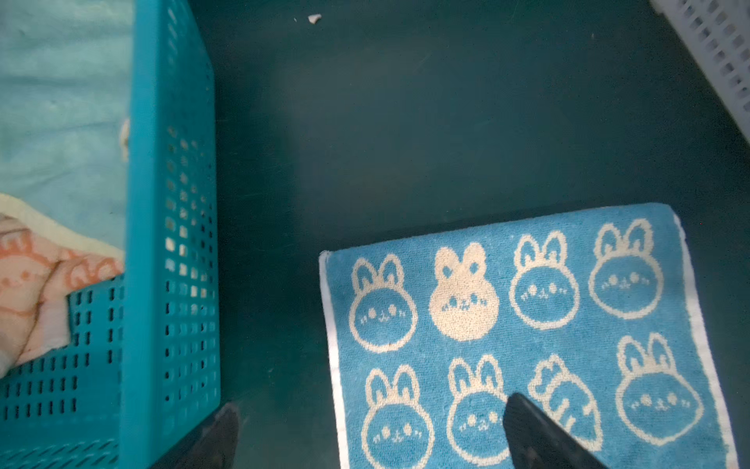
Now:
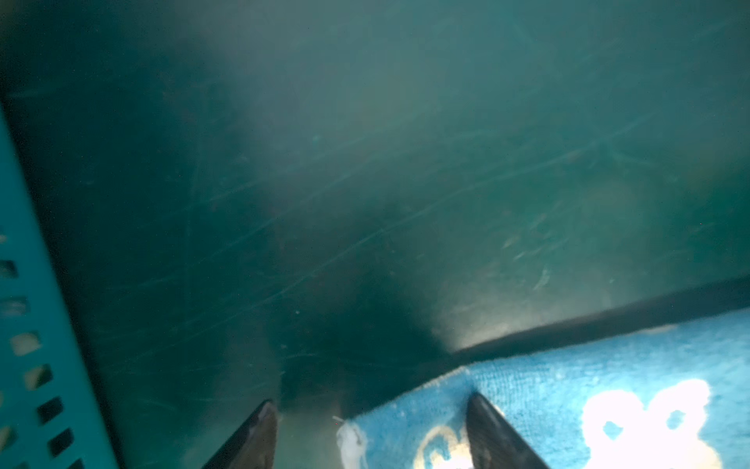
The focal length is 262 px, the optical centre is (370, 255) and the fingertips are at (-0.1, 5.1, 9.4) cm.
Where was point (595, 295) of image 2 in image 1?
[439, 217]
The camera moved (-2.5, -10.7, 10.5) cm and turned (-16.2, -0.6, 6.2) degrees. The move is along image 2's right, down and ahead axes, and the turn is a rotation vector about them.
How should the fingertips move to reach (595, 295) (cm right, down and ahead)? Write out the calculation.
Match in image 1: (439, 217)
Lens distortion: small
With the camera's turn undone = (439, 217) rotated by (16.2, 0.6, -6.2) degrees = (439, 127)
Disparity in y = 127 - 295 = -168 px
Pixels from centre = 127 - 255 = -128 px
Depth = (focal length * move down - pixels from centre * move ahead) / disparity = (262 * (-10.7) - (-128) * 10.5) / (-168) = (-2803.4 - (-1344)) / (-168) = -1459.4 / (-168) = 8.7 cm
Right of the camera = (x - centre x) * depth / focal length = (595 - 370) * 8.7 / 262 = 7.5 cm
Down from the camera = (y - centre y) * depth / focal length = (295 - 255) * 8.7 / 262 = 1.3 cm
Offset = (right, down, depth) - fingertips = (7.5, 1.3, 8.7) - (-0.1, 5.1, 9.4) = (7.6, -3.8, -0.7) cm
If I closed now, would that point be between the fingertips? no
